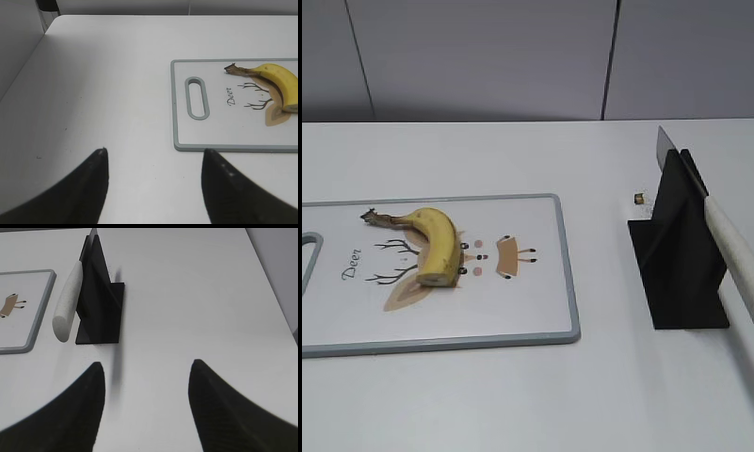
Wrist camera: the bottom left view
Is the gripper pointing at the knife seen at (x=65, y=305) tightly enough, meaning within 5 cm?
Nope

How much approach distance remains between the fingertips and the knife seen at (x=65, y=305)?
Roughly 156 mm

